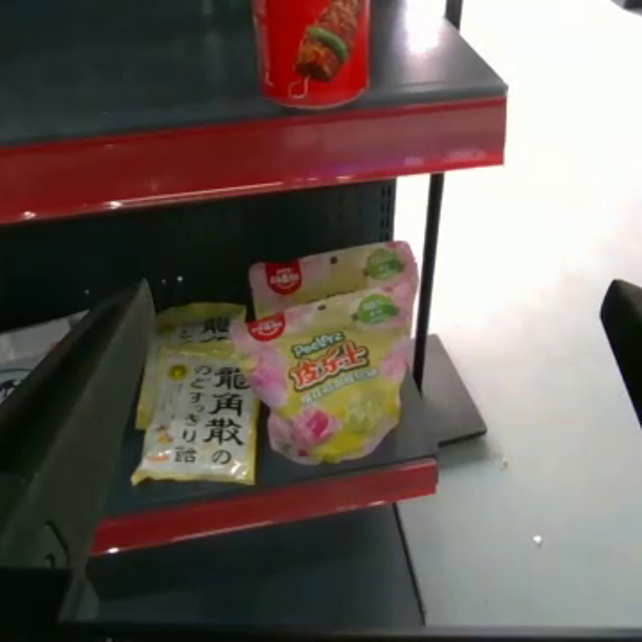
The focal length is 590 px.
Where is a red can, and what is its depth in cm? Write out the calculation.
Position in the image: (314, 32)
Opposite edges: (259, 54), (368, 54)
Size in the image = 368 - 259 = 109 px
Physical size ≈ 6.0 cm
Depth = focal length · physical size / size in the image = 590 · 6.0 / 109 = 32.5 cm
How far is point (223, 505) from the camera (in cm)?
63.0
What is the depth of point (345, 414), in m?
0.610
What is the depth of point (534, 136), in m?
2.146
